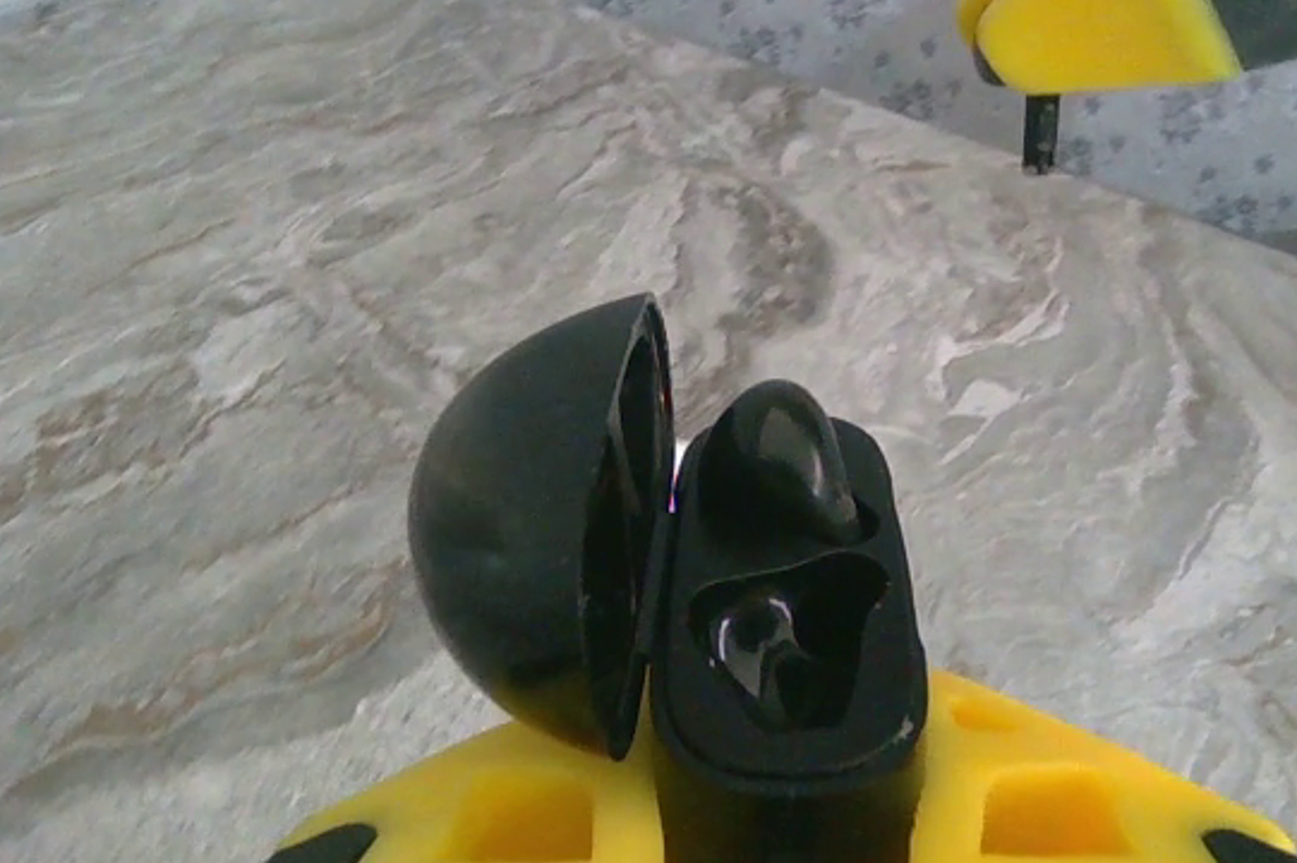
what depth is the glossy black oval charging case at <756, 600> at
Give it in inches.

2.9

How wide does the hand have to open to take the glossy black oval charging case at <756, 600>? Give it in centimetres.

4.5

